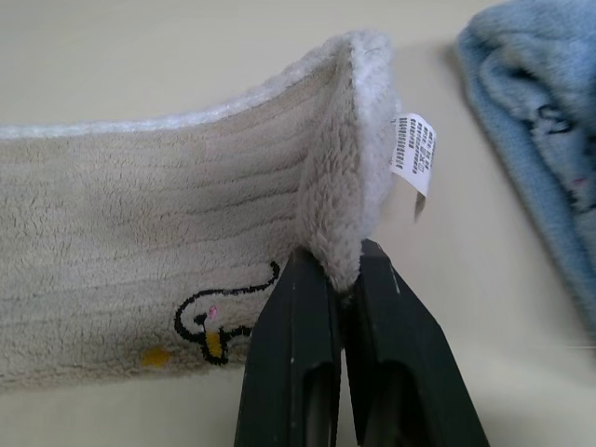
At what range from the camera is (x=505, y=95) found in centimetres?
15.1

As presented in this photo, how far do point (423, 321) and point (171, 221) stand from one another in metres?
0.086

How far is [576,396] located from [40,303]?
0.157m

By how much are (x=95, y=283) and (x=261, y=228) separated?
5.2 centimetres

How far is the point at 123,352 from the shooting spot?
0.319ft

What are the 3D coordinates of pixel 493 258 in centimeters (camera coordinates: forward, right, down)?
(12.9, 7.0, 1.3)

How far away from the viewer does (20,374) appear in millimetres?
99

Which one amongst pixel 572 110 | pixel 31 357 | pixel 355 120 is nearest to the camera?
pixel 355 120

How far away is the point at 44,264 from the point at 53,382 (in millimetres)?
37

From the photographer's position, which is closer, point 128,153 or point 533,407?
point 533,407

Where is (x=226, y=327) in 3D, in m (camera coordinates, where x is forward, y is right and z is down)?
(0.096, -0.017, 0.027)

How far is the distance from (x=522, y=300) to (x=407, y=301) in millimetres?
78

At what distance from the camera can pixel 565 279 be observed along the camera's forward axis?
0.123 m

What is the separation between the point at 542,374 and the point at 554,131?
8.5 cm

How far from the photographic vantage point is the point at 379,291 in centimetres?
6.6

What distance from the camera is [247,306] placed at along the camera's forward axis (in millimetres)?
99

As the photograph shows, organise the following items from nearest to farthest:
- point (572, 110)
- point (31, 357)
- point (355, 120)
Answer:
point (355, 120), point (31, 357), point (572, 110)

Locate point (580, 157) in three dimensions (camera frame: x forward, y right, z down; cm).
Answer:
(12.5, 9.9, -2.2)

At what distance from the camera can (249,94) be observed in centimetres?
15.8

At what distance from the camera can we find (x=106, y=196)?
5.02 inches

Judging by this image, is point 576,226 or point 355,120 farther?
point 576,226

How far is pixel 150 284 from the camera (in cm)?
10.7
